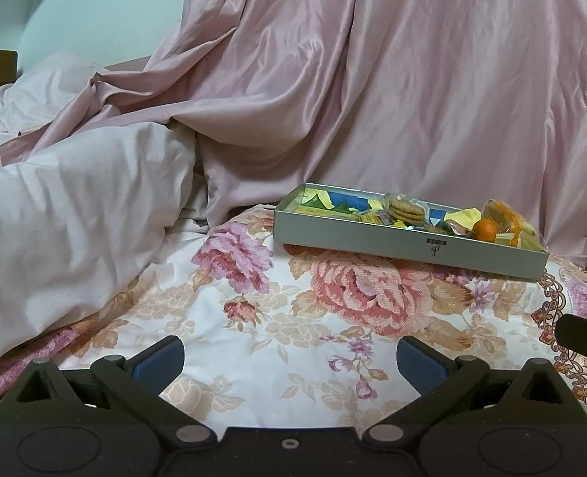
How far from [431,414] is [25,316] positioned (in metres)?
0.276

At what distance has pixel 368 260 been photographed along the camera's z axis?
38.1 cm

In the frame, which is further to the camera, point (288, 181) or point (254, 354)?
point (288, 181)

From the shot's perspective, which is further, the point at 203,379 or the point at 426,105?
the point at 426,105

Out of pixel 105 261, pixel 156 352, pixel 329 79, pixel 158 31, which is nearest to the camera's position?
pixel 156 352

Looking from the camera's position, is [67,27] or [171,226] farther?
[67,27]

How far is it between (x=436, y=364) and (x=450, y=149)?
616mm

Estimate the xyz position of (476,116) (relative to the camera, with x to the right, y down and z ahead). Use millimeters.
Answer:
(372, -256, 564)

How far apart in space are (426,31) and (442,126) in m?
0.236

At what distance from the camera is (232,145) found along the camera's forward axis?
49.9 centimetres

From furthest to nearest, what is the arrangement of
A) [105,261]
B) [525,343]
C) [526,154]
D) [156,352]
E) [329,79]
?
[526,154] > [329,79] > [525,343] > [105,261] > [156,352]

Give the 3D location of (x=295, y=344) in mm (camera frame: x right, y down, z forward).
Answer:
(2, 103, 308)

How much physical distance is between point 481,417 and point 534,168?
2.649 ft

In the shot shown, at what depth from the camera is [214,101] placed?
17.30 inches

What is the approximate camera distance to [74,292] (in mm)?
242

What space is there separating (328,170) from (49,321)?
57.3 centimetres

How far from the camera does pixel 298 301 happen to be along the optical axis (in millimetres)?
375

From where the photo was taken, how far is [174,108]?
0.399 meters

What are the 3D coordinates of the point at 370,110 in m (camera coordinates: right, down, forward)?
(0.164, -0.276, 0.655)

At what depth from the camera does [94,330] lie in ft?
0.875

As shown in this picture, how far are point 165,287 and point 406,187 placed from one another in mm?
506

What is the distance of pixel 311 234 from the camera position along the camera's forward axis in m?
0.360

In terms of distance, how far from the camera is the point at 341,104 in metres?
0.547
